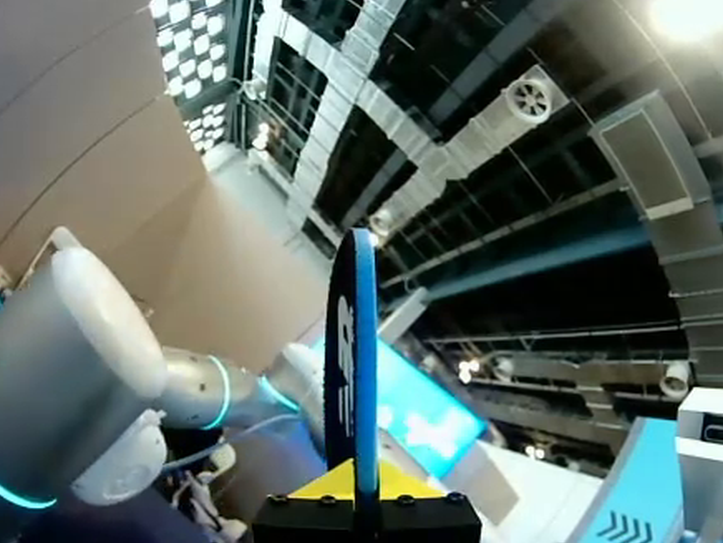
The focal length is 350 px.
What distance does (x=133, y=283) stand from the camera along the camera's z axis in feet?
6.97

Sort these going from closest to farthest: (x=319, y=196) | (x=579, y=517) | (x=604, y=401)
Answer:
1. (x=579, y=517)
2. (x=604, y=401)
3. (x=319, y=196)

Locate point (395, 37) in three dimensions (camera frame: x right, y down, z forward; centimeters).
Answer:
(61.4, -468.6, 582.0)

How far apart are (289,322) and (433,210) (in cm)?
633.9

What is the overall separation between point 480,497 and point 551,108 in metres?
5.39

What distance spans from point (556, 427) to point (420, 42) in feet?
30.73

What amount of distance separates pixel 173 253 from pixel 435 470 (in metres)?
2.20

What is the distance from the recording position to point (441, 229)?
8.17m

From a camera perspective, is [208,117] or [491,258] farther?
[208,117]

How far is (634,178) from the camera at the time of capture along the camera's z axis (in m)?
4.10

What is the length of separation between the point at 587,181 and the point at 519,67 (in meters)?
2.26

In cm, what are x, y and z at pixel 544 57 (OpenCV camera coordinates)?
(285.1, -360.6, 434.4)

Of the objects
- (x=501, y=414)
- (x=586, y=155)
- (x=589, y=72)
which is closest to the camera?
(x=589, y=72)

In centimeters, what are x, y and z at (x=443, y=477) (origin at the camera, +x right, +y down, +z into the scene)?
(42.5, 104.8, 154.8)

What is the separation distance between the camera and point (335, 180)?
9576mm

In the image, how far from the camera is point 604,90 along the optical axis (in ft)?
12.96

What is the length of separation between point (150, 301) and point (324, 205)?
28.478ft

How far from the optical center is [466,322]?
902.2 centimetres

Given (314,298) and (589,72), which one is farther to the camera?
(589,72)

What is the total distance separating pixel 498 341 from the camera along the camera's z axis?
8346mm

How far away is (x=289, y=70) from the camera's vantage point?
790.9 centimetres

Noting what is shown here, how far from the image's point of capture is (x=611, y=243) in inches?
193.56

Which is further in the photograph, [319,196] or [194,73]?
[319,196]
